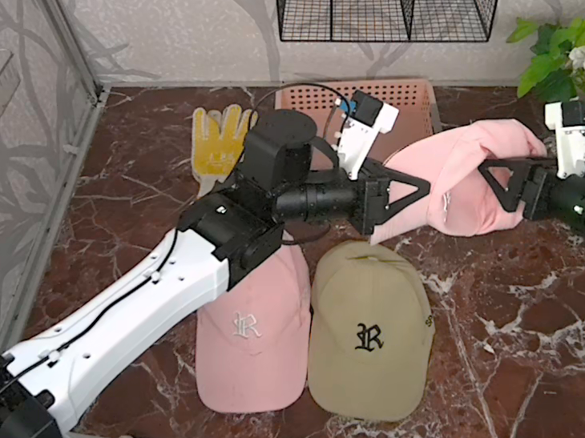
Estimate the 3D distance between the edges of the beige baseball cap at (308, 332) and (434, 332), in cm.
18.7
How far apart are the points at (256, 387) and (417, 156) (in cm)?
42.0
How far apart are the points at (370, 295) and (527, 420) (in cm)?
27.8
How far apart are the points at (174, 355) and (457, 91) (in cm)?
73.1
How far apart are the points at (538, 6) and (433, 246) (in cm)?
51.1
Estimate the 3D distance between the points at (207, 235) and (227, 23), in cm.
68.9
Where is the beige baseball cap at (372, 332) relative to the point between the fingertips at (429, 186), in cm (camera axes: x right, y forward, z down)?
-6.1, 14.2, 21.9
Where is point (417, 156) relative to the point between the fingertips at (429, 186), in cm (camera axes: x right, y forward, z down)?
-1.5, -0.3, -3.5
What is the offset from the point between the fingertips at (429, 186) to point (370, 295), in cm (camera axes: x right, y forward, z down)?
-6.3, 14.7, 16.7
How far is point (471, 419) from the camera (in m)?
0.823
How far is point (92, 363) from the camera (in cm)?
44.1
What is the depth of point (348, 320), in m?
0.852
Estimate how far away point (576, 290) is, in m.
0.947
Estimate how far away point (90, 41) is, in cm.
117.4
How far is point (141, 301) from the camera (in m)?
0.483
